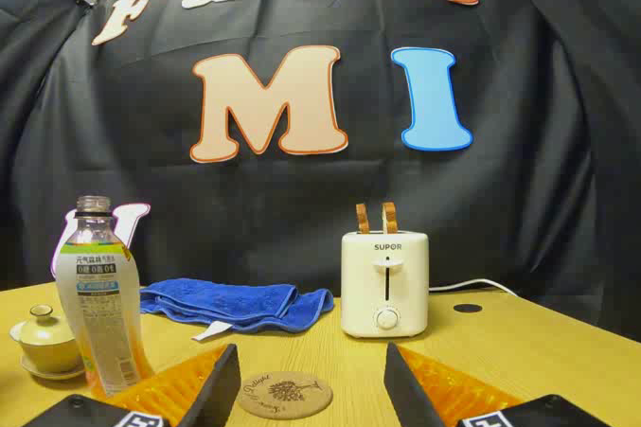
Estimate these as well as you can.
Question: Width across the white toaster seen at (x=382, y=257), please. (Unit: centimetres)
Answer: About 12.5 centimetres

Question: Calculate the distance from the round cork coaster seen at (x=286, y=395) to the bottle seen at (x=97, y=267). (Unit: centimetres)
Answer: About 23.2 centimetres

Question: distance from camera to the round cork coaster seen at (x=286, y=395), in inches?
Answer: About 10.6 inches

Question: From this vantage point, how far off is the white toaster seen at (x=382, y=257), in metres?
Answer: About 0.402 metres

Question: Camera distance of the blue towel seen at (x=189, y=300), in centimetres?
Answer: About 54.8 centimetres

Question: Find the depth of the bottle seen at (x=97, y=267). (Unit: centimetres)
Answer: About 17.0 centimetres

